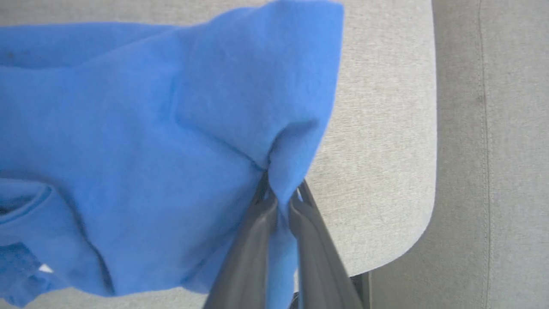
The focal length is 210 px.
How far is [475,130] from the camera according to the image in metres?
0.324

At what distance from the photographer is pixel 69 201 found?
9.7 cm

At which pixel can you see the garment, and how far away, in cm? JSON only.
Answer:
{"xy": [128, 128], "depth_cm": 9.5}

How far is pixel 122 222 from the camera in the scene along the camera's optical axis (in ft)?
0.328

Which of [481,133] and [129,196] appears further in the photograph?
[481,133]

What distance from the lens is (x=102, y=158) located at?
9.6 cm

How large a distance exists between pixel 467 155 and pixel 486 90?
0.101 meters

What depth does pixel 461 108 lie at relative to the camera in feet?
1.065

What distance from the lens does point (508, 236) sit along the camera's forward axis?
30.2 cm

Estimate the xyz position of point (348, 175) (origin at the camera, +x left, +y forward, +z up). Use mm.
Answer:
(-60, 176, -18)

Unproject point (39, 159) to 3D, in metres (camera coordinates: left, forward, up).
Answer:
(0.109, 0.092, -0.002)

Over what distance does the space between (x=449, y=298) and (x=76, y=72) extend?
570 mm

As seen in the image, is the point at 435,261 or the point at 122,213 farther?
the point at 435,261

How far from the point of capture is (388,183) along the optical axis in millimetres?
187

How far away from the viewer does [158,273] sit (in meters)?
0.113

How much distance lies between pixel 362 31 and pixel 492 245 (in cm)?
39.8

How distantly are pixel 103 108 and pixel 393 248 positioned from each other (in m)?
0.245
